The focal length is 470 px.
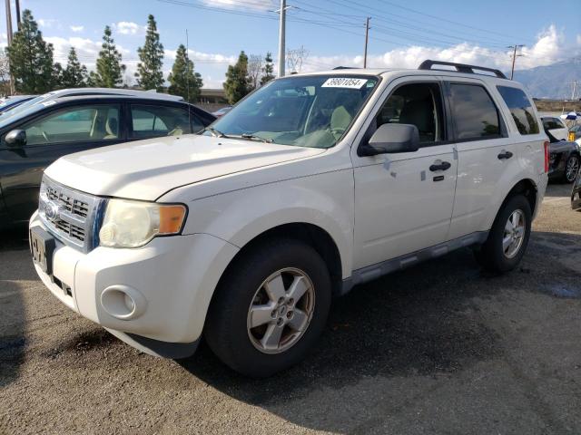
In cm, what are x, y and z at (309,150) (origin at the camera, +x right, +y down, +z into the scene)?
(12, -43, 301)

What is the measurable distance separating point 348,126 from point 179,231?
1461 mm

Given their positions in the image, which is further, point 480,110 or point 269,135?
point 480,110

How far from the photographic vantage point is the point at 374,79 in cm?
346

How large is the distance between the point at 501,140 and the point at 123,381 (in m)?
3.71

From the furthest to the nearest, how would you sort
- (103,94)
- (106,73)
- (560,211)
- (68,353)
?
(106,73)
(560,211)
(103,94)
(68,353)

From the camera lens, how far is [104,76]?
160 feet

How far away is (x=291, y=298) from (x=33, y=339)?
1.88 meters

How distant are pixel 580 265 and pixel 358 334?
3.22 meters

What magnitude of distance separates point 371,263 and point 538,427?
139 centimetres

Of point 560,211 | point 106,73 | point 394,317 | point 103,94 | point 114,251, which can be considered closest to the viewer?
point 114,251

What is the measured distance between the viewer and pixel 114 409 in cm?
254

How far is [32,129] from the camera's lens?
5.24 meters

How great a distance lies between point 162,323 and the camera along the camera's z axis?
7.61ft

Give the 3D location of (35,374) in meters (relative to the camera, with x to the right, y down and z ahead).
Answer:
(-1.53, 0.95, 2.84)

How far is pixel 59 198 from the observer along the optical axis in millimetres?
2756

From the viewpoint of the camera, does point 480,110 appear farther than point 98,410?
Yes

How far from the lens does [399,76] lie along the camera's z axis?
3523 millimetres

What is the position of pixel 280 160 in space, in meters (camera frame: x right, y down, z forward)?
(-0.06, -0.34, 2.79)

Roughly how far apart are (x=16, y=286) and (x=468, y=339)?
3796 millimetres

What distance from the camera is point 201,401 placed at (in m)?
2.63

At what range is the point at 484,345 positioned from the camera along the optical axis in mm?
3334

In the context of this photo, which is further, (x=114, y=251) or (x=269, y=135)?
(x=269, y=135)
